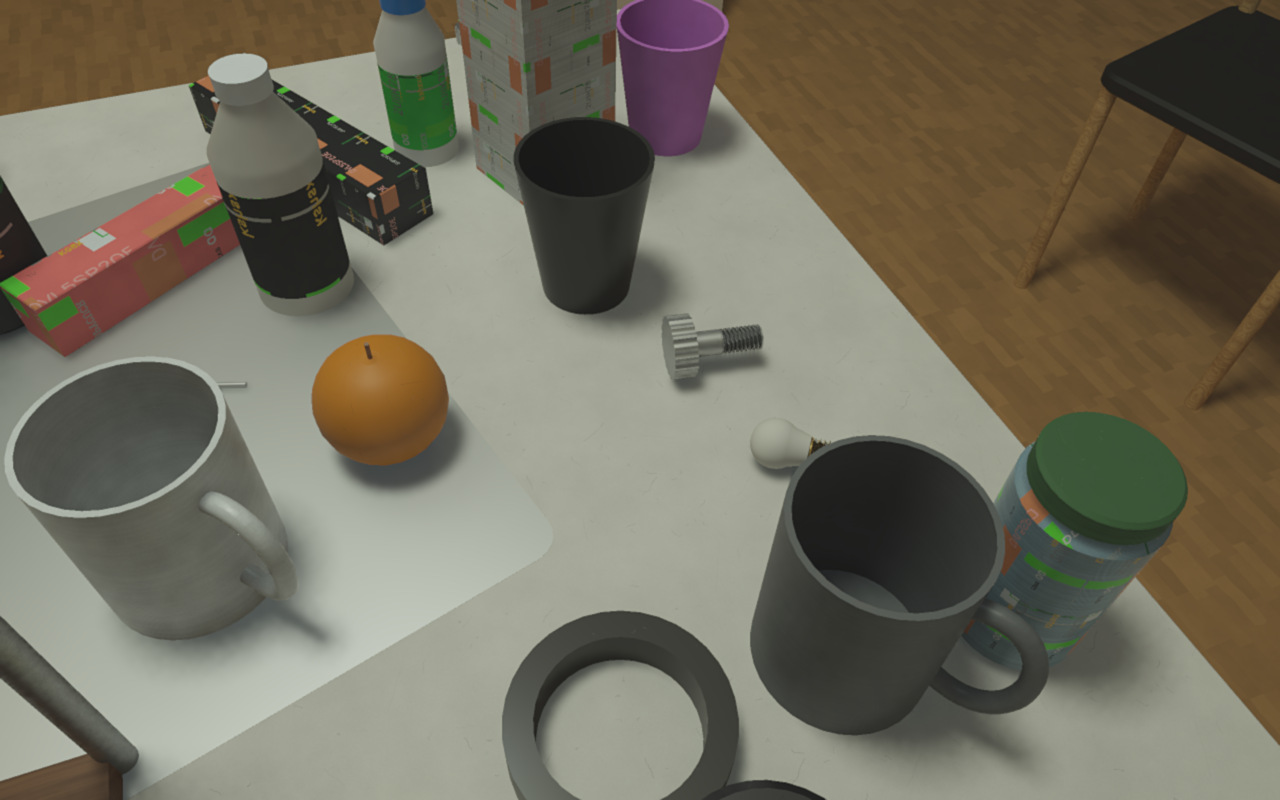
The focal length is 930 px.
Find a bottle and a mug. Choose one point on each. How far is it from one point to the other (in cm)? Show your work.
Bottle: pixel (276, 192), depth ≈ 52.2 cm
Mug: pixel (168, 532), depth ≈ 38.9 cm
Gap in the image plane ≈ 17.2 cm
Depth gap = 52.2 - 38.9 = 13.3 cm
Total distance = √(gap in the image plane² + depth gap²) = √(17.2² + 13.3²) = 21.7 cm
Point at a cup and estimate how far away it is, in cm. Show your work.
Pixel: (584, 228)
Edge pixels: (574, 117), (617, 305)
Size in pixels = √((617 - 574)² + (305 - 117)²) = 193 px
Physical size ≈ 11.9 cm
Depth = focal length × physical size / size in pixels = 930 × 11.9 / 193 = 57.3 cm
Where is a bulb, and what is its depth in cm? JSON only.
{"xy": [782, 444], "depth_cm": 50.6}
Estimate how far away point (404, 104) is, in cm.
65.8
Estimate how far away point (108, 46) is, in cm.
231.6
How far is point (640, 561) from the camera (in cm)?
48.4
